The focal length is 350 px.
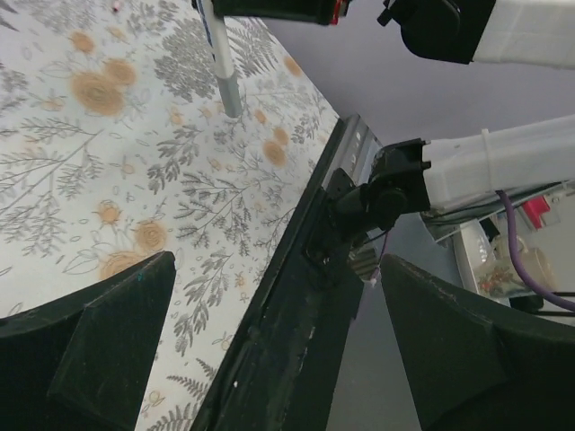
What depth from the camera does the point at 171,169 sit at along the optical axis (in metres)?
0.34

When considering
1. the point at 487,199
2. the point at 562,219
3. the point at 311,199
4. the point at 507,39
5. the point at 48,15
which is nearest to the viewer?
the point at 507,39

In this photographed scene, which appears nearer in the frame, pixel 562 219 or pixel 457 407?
pixel 457 407

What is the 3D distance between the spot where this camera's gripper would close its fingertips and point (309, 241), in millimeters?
298

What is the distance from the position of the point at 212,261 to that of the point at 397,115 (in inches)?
19.96

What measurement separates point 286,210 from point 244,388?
0.691ft

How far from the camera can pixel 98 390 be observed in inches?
3.48

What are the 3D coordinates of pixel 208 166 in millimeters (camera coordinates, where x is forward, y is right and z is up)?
(379, -77, 56)

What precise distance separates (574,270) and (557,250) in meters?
0.09

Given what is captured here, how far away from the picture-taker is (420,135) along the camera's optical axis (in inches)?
27.09

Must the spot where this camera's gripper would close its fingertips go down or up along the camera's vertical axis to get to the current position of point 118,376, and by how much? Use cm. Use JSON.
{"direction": "down", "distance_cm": 2.7}

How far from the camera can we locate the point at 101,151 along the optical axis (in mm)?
299

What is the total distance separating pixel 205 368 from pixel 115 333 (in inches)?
8.45

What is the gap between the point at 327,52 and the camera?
63.4cm

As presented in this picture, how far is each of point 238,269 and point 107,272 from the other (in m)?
0.13

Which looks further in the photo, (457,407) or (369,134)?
(369,134)

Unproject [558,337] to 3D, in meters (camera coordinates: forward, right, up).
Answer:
(0.062, 0.049, -0.021)

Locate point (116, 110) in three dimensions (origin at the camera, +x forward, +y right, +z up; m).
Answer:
(0.325, -0.152, 0.100)

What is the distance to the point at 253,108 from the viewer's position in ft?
1.56

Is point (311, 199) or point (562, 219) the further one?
point (562, 219)

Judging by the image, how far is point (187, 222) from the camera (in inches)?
13.11

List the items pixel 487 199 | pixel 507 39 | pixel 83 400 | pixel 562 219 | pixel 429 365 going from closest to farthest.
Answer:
1. pixel 83 400
2. pixel 429 365
3. pixel 507 39
4. pixel 487 199
5. pixel 562 219

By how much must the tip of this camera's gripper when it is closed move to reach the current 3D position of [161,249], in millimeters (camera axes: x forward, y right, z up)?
(154, -102, -8)

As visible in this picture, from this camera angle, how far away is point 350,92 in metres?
0.67

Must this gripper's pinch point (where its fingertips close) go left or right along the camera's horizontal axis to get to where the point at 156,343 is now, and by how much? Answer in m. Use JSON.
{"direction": "left", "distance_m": 0.045}

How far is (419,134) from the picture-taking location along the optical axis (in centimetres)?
68.8
